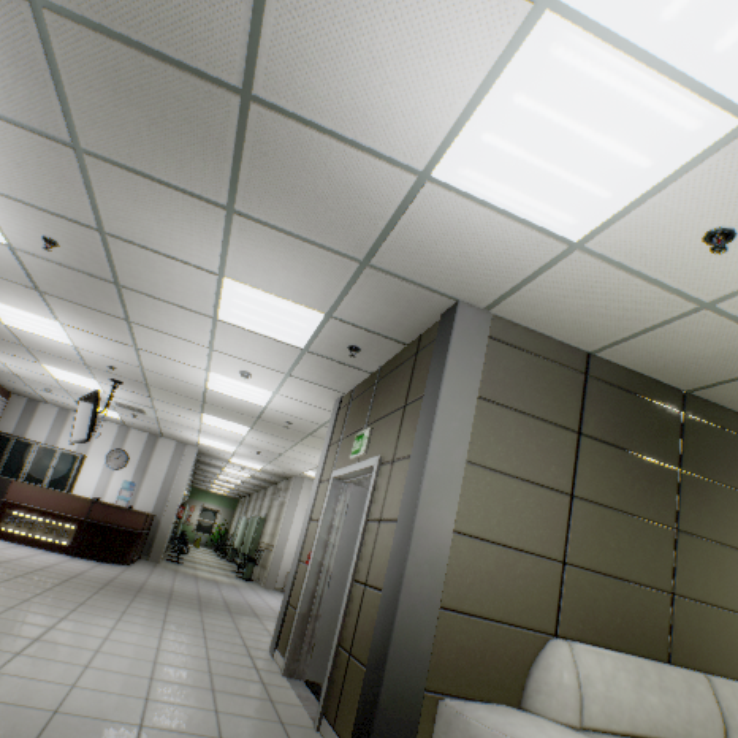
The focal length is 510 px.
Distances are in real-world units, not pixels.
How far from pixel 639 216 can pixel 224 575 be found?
1464 centimetres

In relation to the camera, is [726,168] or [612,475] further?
[612,475]

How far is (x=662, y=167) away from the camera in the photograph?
8.19 feet

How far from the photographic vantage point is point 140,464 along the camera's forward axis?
1367cm

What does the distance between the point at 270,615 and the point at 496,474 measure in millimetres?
6975

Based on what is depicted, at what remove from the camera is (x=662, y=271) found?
3.15m

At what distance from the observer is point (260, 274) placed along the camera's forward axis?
4258 mm

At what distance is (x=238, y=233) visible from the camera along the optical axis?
3773 mm

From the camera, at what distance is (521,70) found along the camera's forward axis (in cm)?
222

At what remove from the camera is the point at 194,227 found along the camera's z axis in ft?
12.6

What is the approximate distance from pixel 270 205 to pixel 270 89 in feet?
2.90

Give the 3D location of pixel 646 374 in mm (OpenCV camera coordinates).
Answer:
(2306, 67, 4346)

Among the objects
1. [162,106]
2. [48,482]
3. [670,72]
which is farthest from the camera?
[48,482]

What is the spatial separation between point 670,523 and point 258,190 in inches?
156

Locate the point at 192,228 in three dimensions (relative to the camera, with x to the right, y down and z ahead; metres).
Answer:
(-1.34, -1.04, 3.85)

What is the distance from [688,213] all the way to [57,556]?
36.1ft

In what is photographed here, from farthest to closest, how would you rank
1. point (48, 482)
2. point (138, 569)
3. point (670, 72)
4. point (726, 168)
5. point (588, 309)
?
point (48, 482), point (138, 569), point (588, 309), point (726, 168), point (670, 72)

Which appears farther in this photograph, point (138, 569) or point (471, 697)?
point (138, 569)

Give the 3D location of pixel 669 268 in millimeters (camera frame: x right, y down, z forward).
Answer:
(1751, -573, 3113)

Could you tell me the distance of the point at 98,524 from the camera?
10.1 meters

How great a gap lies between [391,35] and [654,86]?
1.07m

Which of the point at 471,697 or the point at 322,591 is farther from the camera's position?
the point at 322,591

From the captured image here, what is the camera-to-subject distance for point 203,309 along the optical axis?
17.0ft
